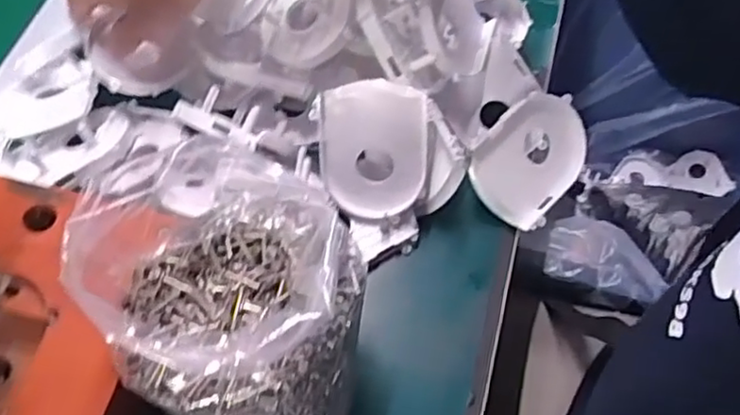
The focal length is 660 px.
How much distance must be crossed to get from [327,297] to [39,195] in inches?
7.35

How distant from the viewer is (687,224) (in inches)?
28.81

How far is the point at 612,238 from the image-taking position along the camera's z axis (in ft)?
1.972

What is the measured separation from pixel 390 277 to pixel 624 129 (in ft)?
1.982

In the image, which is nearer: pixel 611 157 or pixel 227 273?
pixel 227 273

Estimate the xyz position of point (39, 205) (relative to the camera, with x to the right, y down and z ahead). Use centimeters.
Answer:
(-17.7, -0.1, 35.4)

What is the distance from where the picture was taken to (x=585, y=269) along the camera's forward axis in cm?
58.4

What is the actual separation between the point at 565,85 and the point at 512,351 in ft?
1.456

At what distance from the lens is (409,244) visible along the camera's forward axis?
424mm

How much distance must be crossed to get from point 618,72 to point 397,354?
602 millimetres

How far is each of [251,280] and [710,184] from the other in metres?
0.793

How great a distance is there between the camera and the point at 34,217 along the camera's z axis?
354 millimetres

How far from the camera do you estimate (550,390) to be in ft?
1.772

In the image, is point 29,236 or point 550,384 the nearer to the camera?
point 29,236

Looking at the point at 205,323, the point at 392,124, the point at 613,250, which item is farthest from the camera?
the point at 613,250

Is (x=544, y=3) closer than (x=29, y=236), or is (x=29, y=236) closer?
(x=29, y=236)

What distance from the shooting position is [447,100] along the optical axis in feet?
1.484

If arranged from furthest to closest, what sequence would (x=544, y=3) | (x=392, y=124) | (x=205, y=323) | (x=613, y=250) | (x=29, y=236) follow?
(x=613, y=250)
(x=544, y=3)
(x=392, y=124)
(x=29, y=236)
(x=205, y=323)

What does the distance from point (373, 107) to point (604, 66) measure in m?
0.554

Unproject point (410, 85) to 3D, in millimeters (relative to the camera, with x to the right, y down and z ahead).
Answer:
(24, -74, 401)

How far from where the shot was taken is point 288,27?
0.420 metres

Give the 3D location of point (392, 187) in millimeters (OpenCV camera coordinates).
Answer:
(14, -13, 415)

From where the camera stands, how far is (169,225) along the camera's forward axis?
354mm
